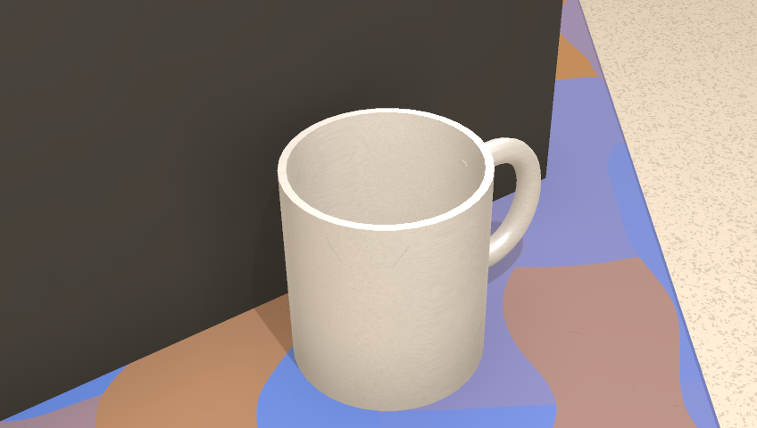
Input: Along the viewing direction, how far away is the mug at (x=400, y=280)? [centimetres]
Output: 35.5 centimetres
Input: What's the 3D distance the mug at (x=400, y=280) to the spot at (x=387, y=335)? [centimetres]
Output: 2.6 centimetres
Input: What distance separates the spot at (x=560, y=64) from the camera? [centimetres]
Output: 60.3 centimetres
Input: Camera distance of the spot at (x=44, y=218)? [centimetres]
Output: 36.0 centimetres
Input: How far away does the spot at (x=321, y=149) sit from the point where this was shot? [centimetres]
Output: 39.9 centimetres
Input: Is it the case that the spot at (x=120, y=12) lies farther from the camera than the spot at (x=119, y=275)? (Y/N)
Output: N
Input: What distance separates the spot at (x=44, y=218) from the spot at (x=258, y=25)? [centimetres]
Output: 10.0 centimetres
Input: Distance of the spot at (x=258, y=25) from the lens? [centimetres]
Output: 37.1 centimetres
